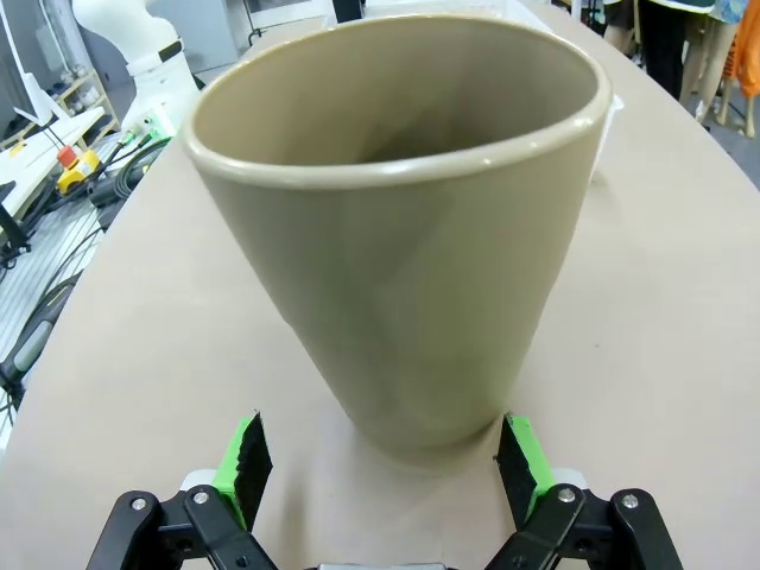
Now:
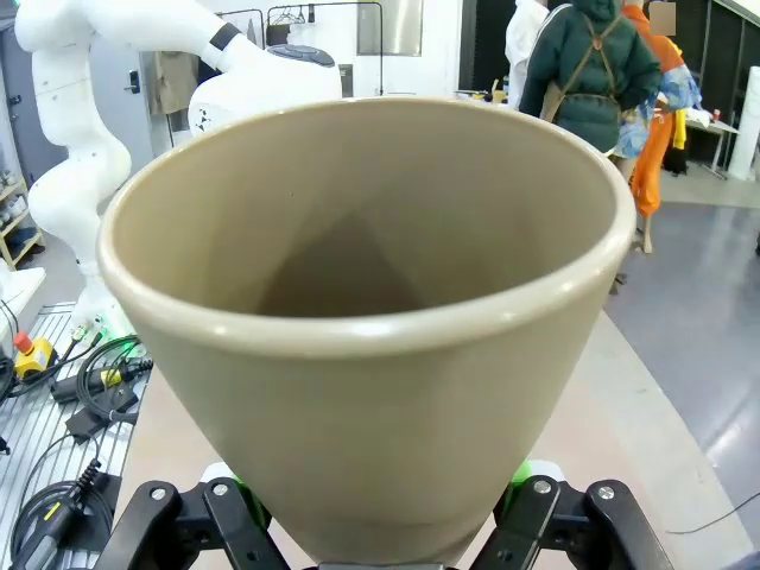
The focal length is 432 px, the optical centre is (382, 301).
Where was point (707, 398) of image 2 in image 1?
out of view
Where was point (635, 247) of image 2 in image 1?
[737, 130]
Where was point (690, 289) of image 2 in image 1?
out of view
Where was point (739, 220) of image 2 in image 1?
out of view
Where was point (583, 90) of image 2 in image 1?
out of view
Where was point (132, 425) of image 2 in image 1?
hidden
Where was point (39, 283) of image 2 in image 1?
[97, 118]
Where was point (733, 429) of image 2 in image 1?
out of view
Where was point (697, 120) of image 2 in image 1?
out of view
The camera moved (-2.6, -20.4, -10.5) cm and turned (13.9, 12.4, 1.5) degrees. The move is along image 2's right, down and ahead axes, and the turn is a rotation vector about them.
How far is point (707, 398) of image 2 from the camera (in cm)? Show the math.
Same point in image 1: out of view, so can't triangulate
Depth ≈ 151.4 cm
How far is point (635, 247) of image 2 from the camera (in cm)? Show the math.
Same point in image 1: (737, 130)
Lens distortion: too large to triangulate
Depth ≈ 253.0 cm
